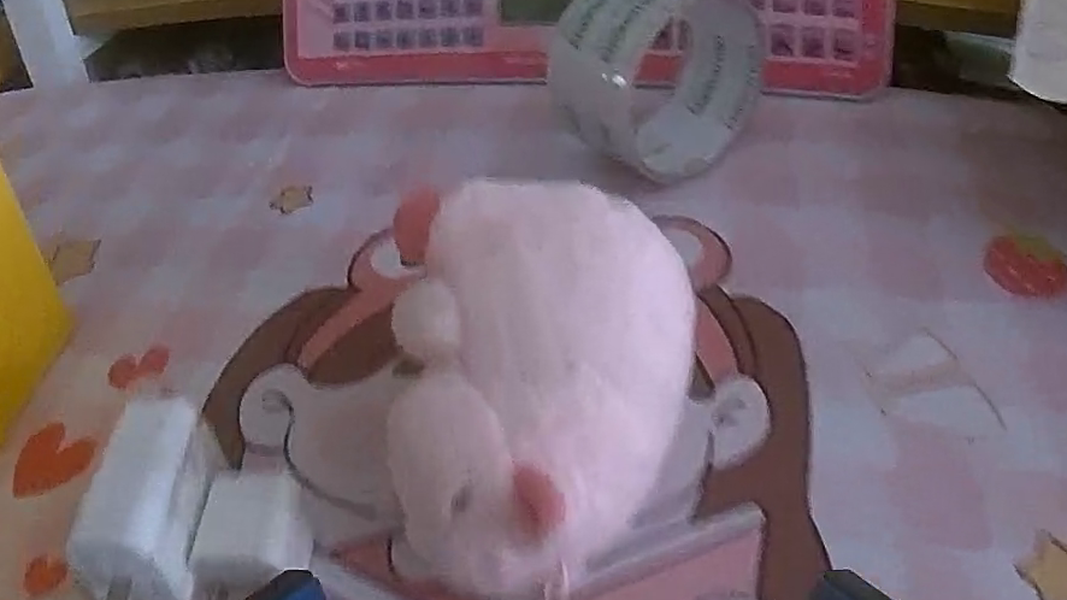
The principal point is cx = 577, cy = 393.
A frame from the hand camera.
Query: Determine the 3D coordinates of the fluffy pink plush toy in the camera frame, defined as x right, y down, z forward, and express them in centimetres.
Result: (-0.3, 0.3, 20.3)
